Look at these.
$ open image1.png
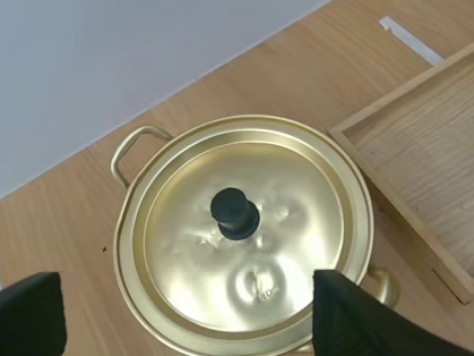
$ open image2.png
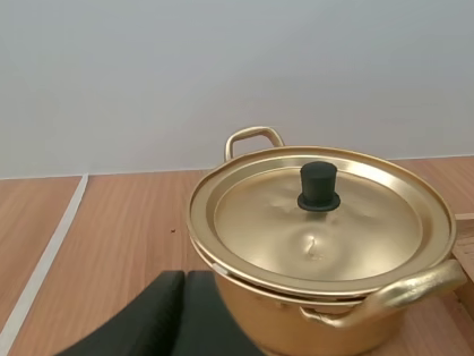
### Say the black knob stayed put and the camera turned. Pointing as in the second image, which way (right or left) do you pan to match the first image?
Right.

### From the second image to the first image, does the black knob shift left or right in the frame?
Left.

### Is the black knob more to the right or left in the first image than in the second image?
Left.

